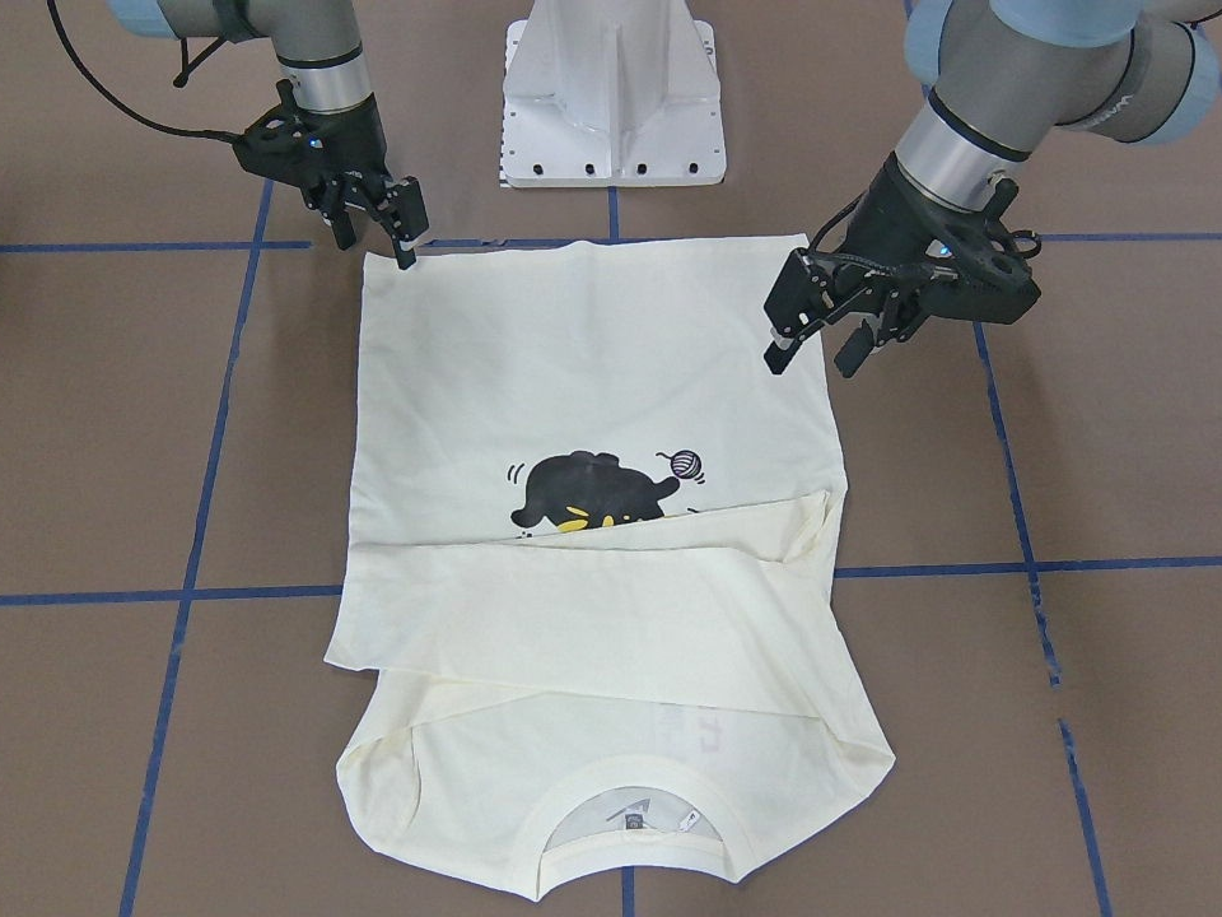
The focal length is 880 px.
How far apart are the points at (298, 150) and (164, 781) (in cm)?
55.5
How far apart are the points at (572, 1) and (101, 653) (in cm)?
77.1
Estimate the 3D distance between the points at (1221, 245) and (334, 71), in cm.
98.3
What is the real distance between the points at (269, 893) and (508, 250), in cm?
65.8
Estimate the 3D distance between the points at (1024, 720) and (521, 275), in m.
0.677
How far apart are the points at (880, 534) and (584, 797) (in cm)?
37.1
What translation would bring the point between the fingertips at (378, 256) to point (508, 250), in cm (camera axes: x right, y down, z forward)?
13.7, -1.2, 2.2
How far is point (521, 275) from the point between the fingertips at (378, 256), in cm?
15.4
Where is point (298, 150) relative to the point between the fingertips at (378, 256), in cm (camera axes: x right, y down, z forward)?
-1.1, -5.2, -17.5
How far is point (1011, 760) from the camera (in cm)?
77.9
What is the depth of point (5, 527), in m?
0.824
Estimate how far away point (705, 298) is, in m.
0.965
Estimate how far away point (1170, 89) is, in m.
0.549
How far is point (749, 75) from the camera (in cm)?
111.6
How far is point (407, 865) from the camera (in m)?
0.723
